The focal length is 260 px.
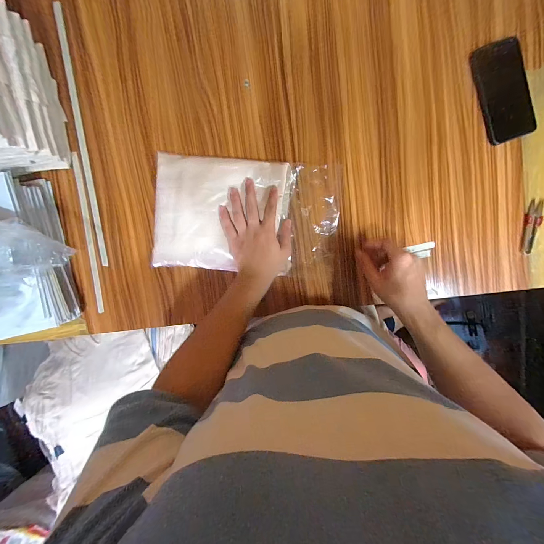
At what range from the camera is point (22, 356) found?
1078 mm

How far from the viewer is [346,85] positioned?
469 millimetres

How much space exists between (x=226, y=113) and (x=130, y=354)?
2.354 feet

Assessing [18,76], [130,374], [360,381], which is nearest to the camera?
[360,381]

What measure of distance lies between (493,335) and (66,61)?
64.52 inches

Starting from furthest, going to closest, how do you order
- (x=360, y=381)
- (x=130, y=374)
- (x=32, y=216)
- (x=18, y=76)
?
(x=130, y=374)
(x=32, y=216)
(x=18, y=76)
(x=360, y=381)

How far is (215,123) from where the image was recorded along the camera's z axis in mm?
484

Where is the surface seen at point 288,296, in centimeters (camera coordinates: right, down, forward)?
(3.3, 5.0, 51.6)

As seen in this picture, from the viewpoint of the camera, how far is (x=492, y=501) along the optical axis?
15.6 centimetres

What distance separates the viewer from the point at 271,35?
464mm

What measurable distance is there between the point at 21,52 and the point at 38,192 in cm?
21.2

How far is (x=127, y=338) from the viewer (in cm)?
79.2

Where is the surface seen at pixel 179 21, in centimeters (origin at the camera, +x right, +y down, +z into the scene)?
(-16.8, -45.3, 46.4)

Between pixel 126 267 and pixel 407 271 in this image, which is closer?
pixel 407 271

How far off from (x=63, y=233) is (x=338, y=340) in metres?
0.558

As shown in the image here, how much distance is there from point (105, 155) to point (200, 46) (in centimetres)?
26.8

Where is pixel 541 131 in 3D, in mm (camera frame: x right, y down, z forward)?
(481, -251, 457)

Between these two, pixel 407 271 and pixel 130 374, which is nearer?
pixel 407 271

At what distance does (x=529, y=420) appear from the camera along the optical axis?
1.052 feet

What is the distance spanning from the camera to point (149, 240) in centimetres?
51.3

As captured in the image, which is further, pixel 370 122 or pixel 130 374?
pixel 130 374

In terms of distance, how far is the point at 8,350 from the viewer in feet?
3.394
